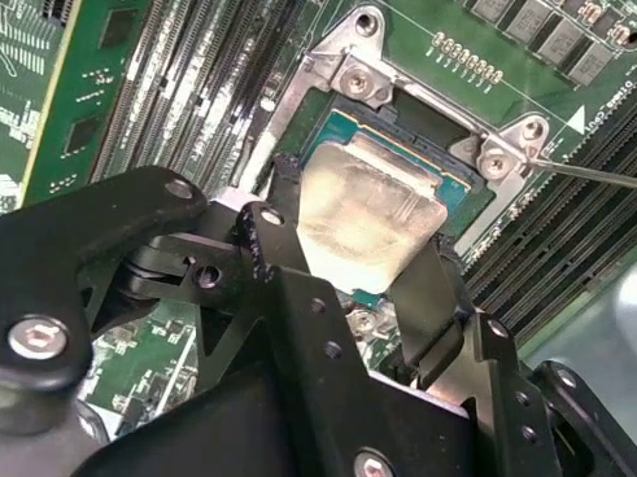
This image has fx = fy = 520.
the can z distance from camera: Not in the image.
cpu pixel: x=371, y=218
